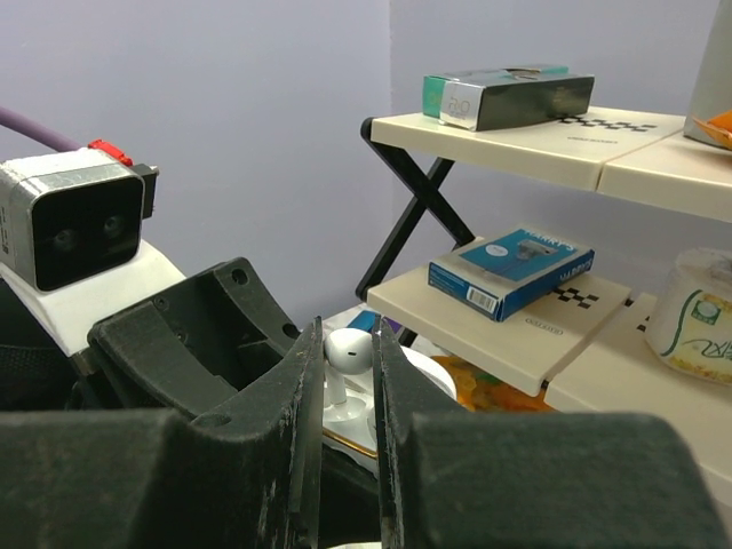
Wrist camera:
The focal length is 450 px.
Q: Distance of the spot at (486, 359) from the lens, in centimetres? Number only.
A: 44.5
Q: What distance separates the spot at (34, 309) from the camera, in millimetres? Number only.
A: 159
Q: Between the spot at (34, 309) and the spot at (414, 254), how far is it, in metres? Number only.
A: 0.830
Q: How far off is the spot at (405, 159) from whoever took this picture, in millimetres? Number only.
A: 522
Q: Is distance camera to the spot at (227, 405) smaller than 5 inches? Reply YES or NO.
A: YES
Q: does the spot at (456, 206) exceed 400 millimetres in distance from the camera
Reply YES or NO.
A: YES
